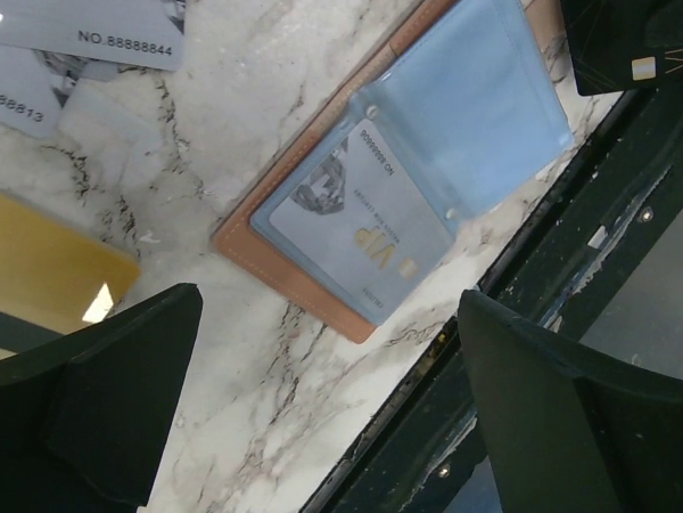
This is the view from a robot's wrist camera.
To shift a zoomed-in viewing window from the silvery-grey VIP card @ (25, 86) over to the thin card @ (356, 222), would the window move right or left?
right
If you widened the canvas to add room next to the thin card @ (356, 222) on the side away from the black card @ (634, 27), which edge would you extend, right or left?
left
Viewed from the camera, which direction does the silvery-grey VIP card @ (25, 86) move if it trades places with the black card @ (634, 27): right or left?
right
